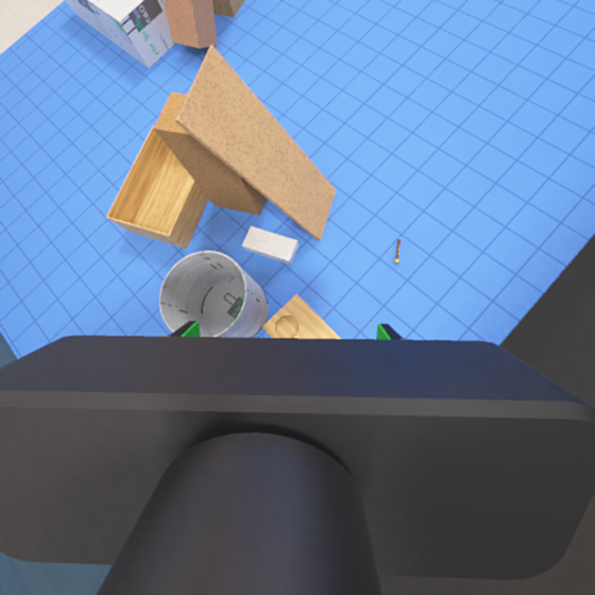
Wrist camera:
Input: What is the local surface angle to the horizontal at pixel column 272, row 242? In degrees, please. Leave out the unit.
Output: 0
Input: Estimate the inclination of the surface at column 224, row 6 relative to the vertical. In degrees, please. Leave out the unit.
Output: 1
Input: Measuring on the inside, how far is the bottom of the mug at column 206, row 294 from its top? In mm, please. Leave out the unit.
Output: 85
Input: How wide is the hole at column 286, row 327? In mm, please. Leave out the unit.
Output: 29
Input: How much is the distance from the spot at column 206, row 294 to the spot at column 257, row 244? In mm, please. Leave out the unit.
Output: 95
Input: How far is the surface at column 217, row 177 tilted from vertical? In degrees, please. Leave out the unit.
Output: 0
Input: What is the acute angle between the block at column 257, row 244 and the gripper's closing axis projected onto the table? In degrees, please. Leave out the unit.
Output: 20
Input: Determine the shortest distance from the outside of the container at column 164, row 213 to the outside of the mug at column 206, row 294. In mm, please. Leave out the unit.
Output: 74
